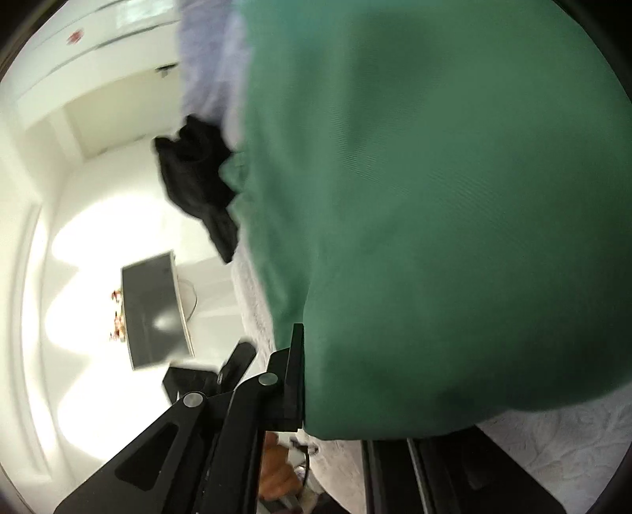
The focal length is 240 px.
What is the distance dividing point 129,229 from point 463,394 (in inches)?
81.64

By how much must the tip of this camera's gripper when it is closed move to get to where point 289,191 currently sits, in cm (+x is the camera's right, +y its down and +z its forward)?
(-1.7, -9.2, 4.4)

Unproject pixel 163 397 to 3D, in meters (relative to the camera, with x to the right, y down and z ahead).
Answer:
(-0.834, 0.734, 1.042)

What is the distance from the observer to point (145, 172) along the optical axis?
1802mm

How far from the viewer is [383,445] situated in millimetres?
62

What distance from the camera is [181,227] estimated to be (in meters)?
1.63

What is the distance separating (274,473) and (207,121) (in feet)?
2.08

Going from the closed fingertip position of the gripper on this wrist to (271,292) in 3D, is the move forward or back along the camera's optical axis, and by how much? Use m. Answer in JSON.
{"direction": "forward", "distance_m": 0.095}

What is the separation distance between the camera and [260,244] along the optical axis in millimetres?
230

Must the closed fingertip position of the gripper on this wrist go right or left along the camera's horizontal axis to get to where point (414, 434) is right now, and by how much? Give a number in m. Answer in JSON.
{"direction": "right", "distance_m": 0.033}

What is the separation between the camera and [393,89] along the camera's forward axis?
70 mm

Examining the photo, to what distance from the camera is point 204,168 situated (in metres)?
0.43

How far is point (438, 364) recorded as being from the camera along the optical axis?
0.06 metres

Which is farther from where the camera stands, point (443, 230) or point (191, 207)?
point (191, 207)

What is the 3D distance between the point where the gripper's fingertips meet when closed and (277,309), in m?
0.10

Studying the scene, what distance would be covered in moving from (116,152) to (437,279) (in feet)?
10.32

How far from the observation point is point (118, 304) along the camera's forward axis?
121.3 centimetres

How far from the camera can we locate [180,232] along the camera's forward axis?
5.276 feet

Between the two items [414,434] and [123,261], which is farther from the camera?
[123,261]

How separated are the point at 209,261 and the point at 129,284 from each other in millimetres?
602

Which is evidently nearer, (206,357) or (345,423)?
(345,423)

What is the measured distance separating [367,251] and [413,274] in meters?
0.03

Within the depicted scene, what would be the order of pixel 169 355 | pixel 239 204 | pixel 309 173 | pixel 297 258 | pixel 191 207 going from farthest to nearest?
pixel 169 355 > pixel 191 207 > pixel 239 204 > pixel 297 258 > pixel 309 173

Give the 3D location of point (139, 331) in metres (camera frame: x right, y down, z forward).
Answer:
(-1.040, 0.391, 1.171)

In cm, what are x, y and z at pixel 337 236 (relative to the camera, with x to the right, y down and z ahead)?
(1.3, -1.5, 11.9)

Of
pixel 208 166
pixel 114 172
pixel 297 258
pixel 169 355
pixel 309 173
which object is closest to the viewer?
pixel 309 173

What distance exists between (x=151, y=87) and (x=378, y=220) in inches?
107.59
